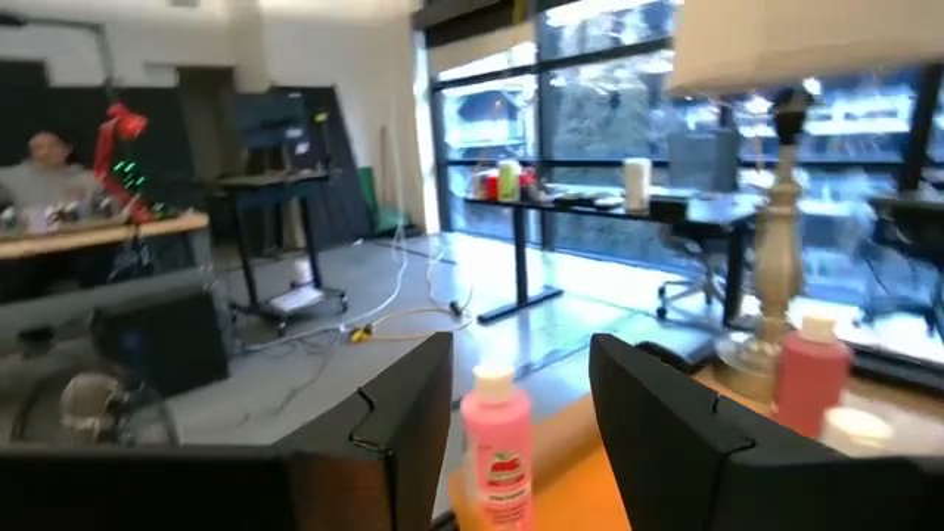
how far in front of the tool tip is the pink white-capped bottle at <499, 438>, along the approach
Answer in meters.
0.175 meters
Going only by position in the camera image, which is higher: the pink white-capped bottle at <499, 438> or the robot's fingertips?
the robot's fingertips
